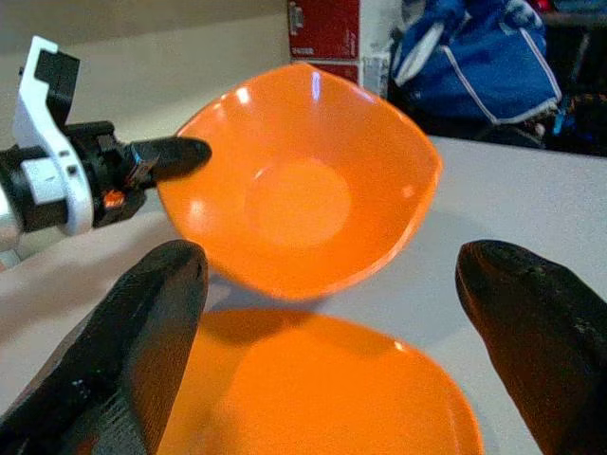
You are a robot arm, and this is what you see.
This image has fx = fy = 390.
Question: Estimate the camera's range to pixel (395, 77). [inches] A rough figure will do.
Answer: around 27 inches

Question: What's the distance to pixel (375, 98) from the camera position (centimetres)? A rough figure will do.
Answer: around 30 centimetres

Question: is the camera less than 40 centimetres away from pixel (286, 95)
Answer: yes

